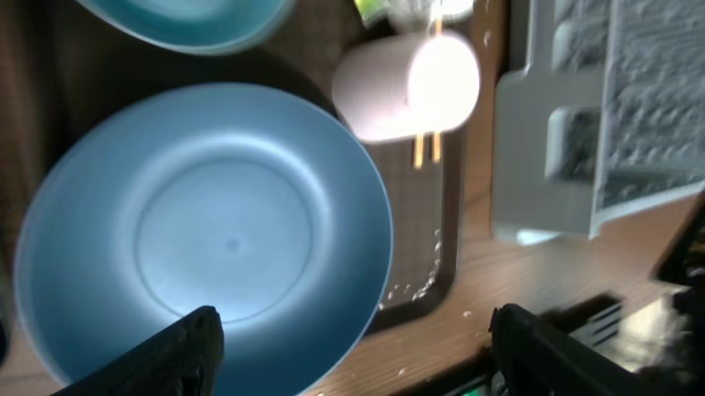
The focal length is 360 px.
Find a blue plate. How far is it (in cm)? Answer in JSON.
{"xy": [212, 205], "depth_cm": 23.7}
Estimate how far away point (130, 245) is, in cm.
21.7
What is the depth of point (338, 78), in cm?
26.3
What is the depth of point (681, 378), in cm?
30.4
